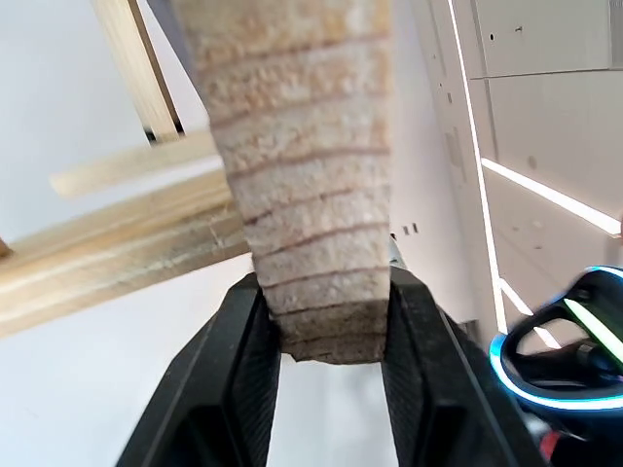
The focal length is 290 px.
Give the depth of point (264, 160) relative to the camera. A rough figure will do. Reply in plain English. Relative to the camera, point (264, 160) sits at a depth of 0.06 m.
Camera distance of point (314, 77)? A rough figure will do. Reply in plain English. The estimated depth of point (314, 77) from the camera is 0.06 m.
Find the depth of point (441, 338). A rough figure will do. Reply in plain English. From where the picture was taken, point (441, 338) is about 0.06 m away.
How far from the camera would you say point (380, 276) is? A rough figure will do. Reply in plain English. In this image, the depth of point (380, 276) is roughly 0.07 m.
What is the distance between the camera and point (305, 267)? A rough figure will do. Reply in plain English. The scene depth at point (305, 267) is 0.07 m.
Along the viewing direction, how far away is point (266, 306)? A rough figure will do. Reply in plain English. The distance between the lens and point (266, 306) is 0.07 m.
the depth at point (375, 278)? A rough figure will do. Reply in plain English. Relative to the camera, point (375, 278) sits at a depth of 0.07 m.
